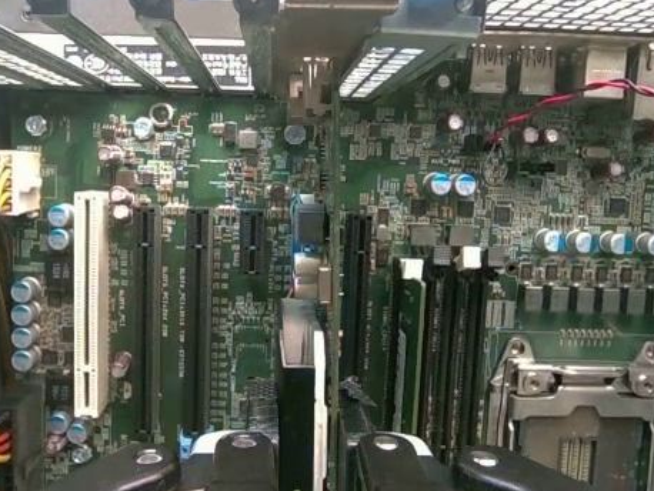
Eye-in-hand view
- I'd like to know the distance between point (229,79) and the motherboard at (539,159). (Unit: centimetres) Return JSON.
- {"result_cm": 12}
- I'd like to know the distance between point (244,147) and point (553,269). (Unit: centimetres) Return JSON.
- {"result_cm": 13}
- Which is further into the scene, point (92,40) or point (229,79)? Return JSON.
- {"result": "point (229,79)"}
- How much distance separates the camera from the motherboard at (539,159)? (Unit: centimetres) Return JSON.
- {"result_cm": 23}
- what's the real distance point (254,453) to point (92,40)
(Unit: centimetres) Return JSON.
- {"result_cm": 10}
